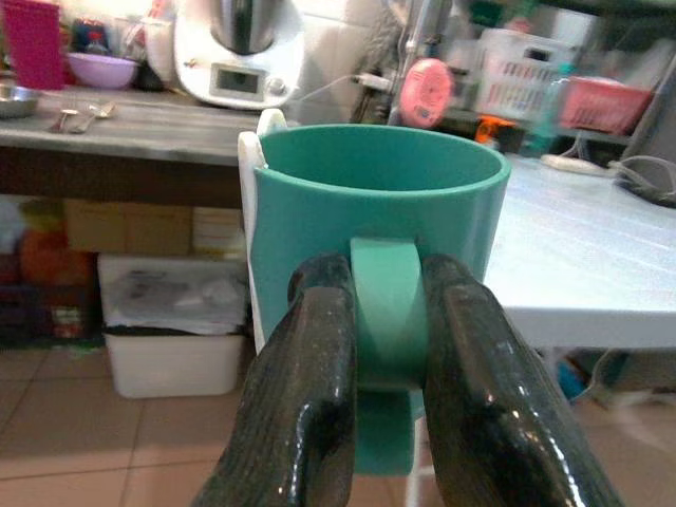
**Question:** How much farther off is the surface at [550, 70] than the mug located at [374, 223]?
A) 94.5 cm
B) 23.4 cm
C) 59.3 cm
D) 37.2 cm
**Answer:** A

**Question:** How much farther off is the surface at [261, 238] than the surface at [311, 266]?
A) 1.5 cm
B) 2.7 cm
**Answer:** B

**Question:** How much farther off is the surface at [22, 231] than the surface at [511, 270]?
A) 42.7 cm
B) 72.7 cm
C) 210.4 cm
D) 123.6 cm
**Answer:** B

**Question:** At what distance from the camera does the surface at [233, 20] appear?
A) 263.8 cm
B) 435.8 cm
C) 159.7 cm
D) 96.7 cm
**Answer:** D

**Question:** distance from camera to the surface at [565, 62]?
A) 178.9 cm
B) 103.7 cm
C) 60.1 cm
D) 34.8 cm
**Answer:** B

